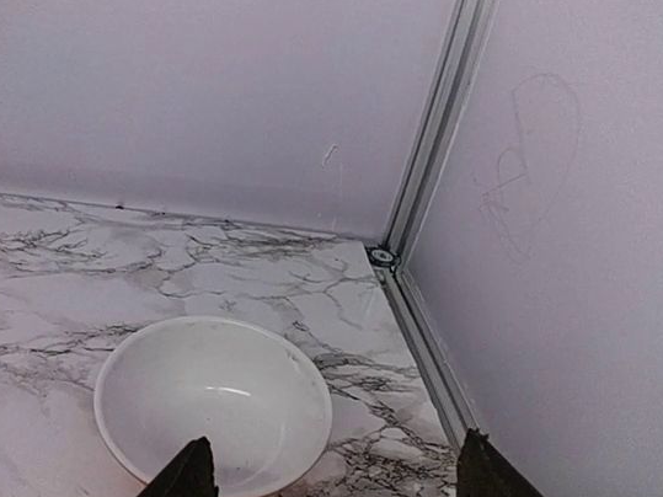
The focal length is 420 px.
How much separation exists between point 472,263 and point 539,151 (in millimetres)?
130

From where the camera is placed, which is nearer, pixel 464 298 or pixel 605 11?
pixel 605 11

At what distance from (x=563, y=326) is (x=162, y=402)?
0.271 m

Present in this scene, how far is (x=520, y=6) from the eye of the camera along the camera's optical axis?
1.132 feet

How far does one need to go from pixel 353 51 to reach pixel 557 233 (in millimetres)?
283

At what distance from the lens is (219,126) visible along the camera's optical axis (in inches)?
17.44

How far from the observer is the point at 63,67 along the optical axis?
1.219 feet

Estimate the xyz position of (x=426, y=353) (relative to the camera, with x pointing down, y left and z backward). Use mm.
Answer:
(96, -87, -376)

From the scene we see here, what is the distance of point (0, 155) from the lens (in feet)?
1.310

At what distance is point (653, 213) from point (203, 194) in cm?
44.2

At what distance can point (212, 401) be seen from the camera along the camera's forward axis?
0.228 m

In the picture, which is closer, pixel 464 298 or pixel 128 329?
pixel 128 329

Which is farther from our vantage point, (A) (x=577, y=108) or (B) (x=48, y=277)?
(B) (x=48, y=277)

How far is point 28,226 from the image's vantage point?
354 mm

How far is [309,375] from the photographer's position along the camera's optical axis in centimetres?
22.2

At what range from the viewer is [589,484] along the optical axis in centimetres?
21.6

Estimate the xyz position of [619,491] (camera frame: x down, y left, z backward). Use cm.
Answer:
(15.1, -17.9, -19.2)

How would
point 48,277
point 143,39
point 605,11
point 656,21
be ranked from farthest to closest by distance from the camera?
point 143,39 > point 48,277 > point 605,11 > point 656,21

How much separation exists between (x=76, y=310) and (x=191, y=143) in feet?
0.768

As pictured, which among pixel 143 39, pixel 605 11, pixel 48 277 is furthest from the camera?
pixel 143 39

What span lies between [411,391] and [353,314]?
0.304 ft

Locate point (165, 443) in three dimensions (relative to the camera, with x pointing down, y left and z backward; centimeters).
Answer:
(10.4, 8.9, -19.9)

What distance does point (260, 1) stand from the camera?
383 mm
